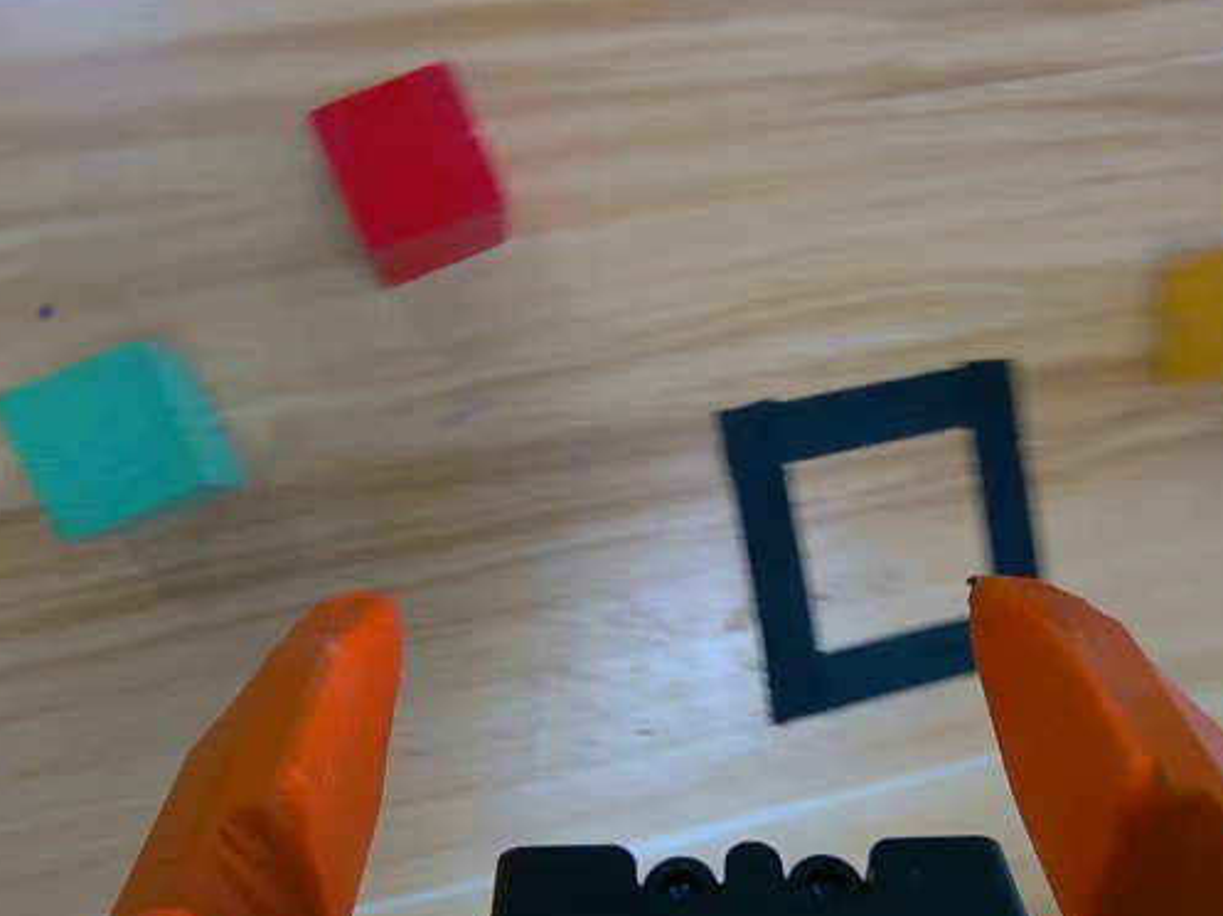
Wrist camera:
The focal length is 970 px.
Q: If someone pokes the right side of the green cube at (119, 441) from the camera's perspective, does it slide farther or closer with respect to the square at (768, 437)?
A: Farther.
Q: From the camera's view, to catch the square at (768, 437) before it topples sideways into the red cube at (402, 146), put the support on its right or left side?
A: Left.
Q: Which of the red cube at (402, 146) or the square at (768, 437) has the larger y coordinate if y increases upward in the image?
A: The red cube.
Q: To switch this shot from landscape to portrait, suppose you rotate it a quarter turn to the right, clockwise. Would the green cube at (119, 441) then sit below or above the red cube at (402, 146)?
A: Above.
